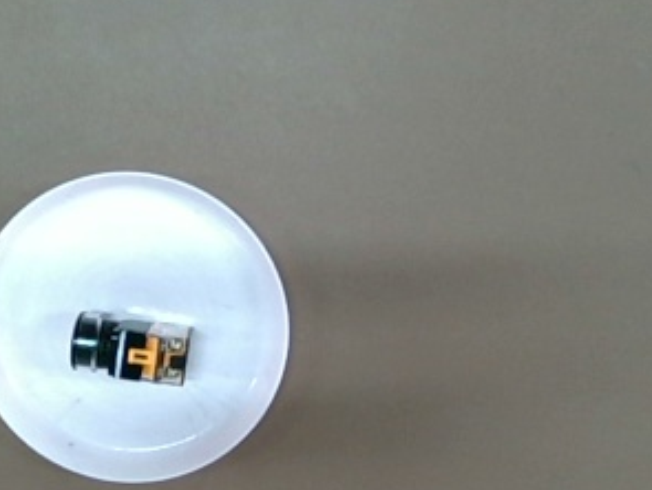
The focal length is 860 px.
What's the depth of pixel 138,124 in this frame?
From where the picture was taken, pixel 138,124 is about 49.3 cm away.
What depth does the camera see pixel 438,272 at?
Pixel 438,272 lies at roughly 52.0 cm from the camera.
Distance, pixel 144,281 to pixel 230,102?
Taking depth into account, pixel 144,281 and pixel 230,102 are 11.5 cm apart.
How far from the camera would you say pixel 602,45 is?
Measured from the camera, pixel 602,45 is 51.7 cm away.
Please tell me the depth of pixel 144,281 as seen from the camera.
The z-distance from the camera to pixel 144,281 is 49.7 cm.
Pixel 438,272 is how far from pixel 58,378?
The 3D distance between pixel 58,378 and pixel 438,272 comes to 23.6 cm.
